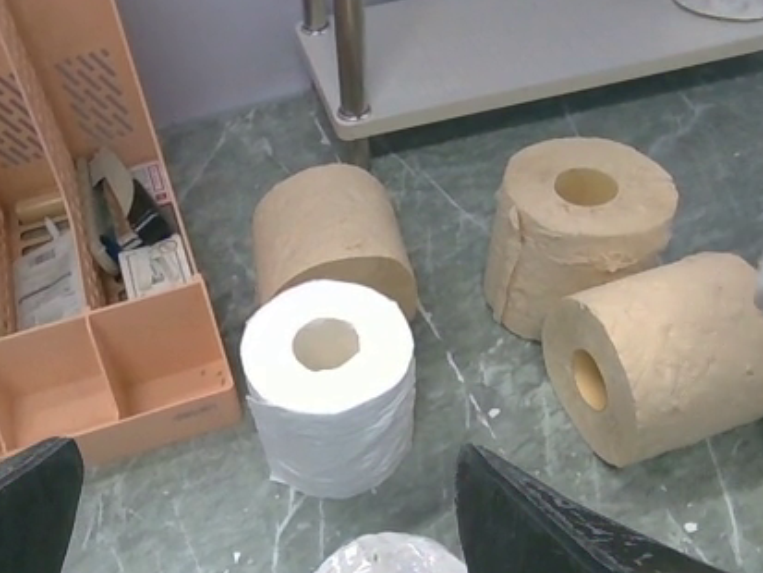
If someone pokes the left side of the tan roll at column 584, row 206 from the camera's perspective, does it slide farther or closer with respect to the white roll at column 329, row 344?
farther

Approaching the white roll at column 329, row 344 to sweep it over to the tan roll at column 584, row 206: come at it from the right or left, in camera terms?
left

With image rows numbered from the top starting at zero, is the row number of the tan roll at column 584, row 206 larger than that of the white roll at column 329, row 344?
no

